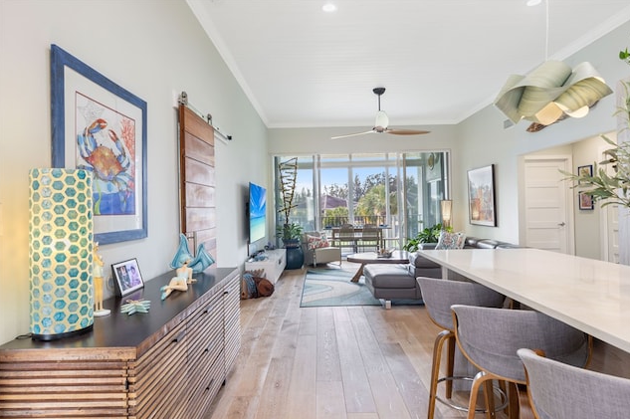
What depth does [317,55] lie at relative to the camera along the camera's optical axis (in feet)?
13.3

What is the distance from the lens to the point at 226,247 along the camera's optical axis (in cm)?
401

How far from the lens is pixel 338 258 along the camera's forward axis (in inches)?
281

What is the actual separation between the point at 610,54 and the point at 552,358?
3.70 metres

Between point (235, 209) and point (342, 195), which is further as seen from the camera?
point (342, 195)

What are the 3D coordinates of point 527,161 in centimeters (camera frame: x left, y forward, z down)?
(-353, 579, -79)

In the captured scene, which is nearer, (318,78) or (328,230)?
(318,78)

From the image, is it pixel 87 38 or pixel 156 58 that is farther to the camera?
pixel 156 58

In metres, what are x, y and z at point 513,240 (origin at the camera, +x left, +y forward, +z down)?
(-3.09, 5.44, 0.48)

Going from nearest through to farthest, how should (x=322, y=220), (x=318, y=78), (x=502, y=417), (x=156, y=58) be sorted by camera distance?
(x=502, y=417) < (x=156, y=58) < (x=318, y=78) < (x=322, y=220)

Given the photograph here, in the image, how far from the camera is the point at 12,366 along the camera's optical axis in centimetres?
109

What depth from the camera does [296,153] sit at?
7.30 meters

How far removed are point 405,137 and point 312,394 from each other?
19.8 ft

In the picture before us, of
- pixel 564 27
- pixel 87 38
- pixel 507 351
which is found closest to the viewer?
pixel 507 351

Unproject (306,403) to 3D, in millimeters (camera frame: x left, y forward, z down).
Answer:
(55, 2114, 1177)

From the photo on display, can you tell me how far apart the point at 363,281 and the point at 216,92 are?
358 cm

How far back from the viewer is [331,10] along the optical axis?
312cm

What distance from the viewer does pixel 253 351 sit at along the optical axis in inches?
114

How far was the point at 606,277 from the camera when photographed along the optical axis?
161 centimetres

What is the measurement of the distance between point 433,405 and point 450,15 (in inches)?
129

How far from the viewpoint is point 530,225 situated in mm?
5753

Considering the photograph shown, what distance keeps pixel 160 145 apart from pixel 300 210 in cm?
537

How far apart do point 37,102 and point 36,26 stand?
0.29 metres
